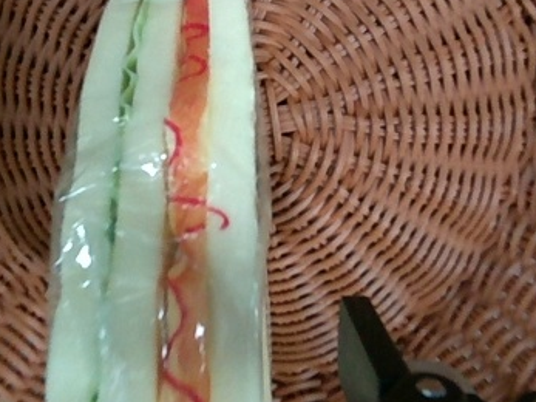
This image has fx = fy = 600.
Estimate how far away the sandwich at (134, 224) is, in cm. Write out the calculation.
Physical size ≈ 5.3 cm
Edges: (56, 226), (262, 221)
Size in pixels = √((262 - 56)² + (226 - 221)²) = 206 px
Depth = focal length × physical size / size in pixels = 600 × 5.3 / 206 = 15.4 cm
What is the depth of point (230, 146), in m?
0.159
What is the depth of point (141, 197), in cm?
15.3
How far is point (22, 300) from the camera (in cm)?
23.8
